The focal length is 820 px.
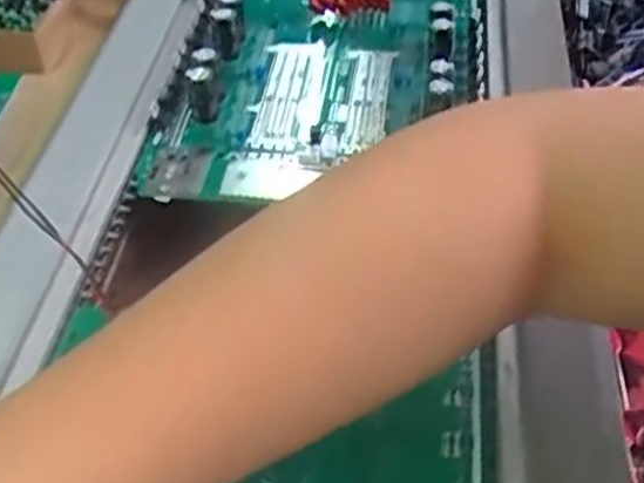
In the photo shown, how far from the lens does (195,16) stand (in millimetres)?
505

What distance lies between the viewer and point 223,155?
445mm

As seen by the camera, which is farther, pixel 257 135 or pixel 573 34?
pixel 573 34

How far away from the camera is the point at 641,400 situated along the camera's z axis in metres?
0.36

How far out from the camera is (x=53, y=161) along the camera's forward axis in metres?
0.44

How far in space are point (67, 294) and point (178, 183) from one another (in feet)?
0.30

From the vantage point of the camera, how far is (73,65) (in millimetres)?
528

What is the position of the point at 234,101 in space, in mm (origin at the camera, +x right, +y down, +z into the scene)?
(-51, -81, 474)

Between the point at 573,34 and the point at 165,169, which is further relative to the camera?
the point at 573,34

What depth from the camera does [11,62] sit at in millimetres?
494

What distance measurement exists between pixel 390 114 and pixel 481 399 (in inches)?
7.59

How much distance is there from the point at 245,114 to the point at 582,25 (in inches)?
9.36

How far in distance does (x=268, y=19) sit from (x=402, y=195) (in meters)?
0.29

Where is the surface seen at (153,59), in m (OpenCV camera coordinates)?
(-0.098, -0.106, 0.478)

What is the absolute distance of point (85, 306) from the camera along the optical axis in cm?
38.0

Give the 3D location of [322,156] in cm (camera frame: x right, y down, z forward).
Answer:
(0.0, -4.5, 43.2)

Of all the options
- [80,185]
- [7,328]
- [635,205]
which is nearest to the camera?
[635,205]

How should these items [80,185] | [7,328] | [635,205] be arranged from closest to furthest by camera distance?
[635,205], [7,328], [80,185]

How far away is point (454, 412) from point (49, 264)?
0.611 feet

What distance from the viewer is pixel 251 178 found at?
0.43m

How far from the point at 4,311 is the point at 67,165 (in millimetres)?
102

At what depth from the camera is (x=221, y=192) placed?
1.404 ft

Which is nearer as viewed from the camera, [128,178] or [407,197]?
[407,197]
